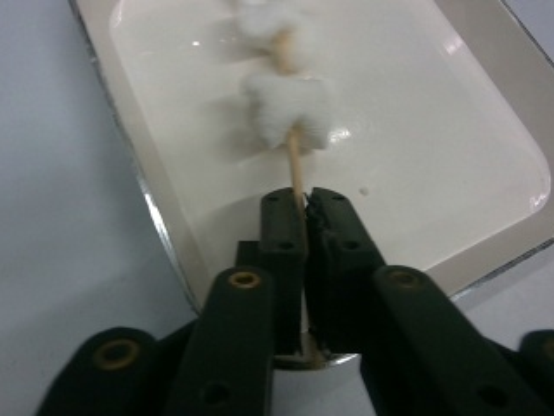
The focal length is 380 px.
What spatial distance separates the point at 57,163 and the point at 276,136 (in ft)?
0.223

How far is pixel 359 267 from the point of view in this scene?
2.96 inches

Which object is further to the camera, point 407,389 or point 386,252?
point 386,252

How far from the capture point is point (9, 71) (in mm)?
120

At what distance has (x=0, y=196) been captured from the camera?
0.106 metres

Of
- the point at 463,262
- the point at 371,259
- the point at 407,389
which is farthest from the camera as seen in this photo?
the point at 463,262

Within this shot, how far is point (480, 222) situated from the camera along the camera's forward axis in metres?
0.130

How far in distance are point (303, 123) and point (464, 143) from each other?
76 mm

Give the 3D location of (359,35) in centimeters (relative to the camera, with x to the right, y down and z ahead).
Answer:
(3.3, -6.9, 15.1)

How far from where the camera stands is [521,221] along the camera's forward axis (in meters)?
0.134

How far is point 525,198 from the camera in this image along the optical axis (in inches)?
5.39

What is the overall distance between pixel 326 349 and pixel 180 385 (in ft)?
0.131

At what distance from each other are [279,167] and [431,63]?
81 mm

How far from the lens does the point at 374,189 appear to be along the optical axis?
0.127m

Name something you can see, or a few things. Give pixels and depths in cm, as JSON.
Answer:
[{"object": "white tray", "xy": [497, 111], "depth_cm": 14.8}, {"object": "skewer", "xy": [293, 160], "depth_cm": 10.1}]

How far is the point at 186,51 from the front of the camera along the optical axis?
133 millimetres

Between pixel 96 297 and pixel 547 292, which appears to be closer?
pixel 96 297

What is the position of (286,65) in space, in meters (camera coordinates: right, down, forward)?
(0.003, -0.047, 0.125)
